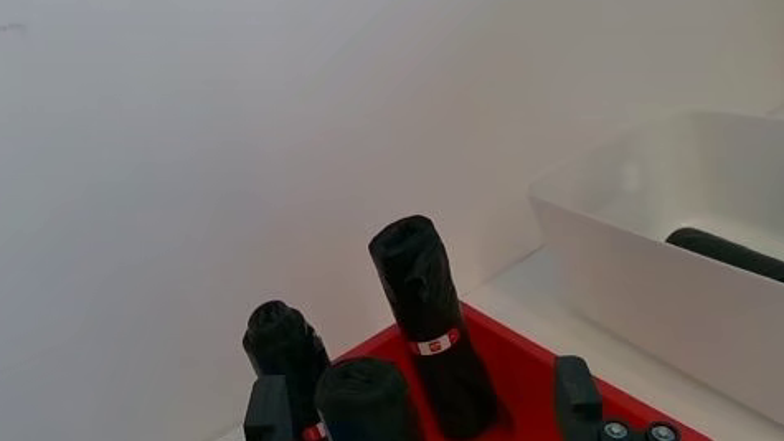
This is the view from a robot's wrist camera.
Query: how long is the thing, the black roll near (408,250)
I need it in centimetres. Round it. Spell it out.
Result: Sixteen centimetres.
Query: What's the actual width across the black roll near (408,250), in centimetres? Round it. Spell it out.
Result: Four centimetres.
